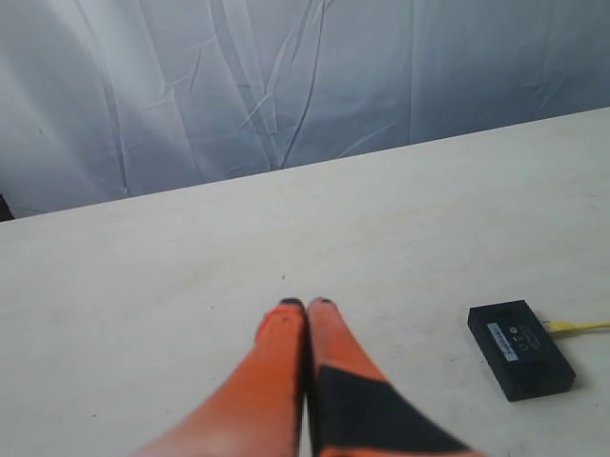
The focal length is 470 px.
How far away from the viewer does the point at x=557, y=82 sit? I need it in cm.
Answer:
89.2 centimetres
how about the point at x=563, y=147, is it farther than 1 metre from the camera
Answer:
No
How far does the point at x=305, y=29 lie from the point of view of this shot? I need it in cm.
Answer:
74.8 centimetres
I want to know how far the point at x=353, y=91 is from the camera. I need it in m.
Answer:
0.825 metres
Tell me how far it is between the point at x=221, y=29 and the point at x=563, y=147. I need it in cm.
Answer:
55.0 centimetres
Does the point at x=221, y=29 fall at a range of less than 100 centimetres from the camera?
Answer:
Yes
